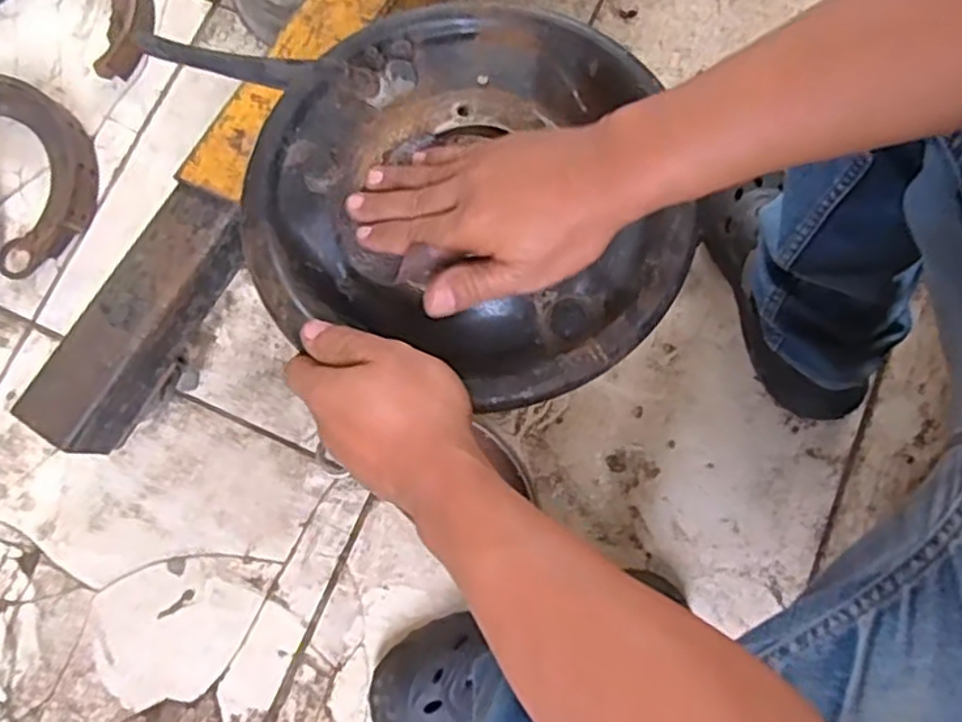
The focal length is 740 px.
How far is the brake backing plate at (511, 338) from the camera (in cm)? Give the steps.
Opposite edges: (241, 209), (696, 209)
Physical size ≈ 27.7 cm
Size in pixels = 696 - 241 = 455 px
Distance from the camera = focal length × physical size / size in pixels = 740 × 27.7 / 455 = 45.1 cm
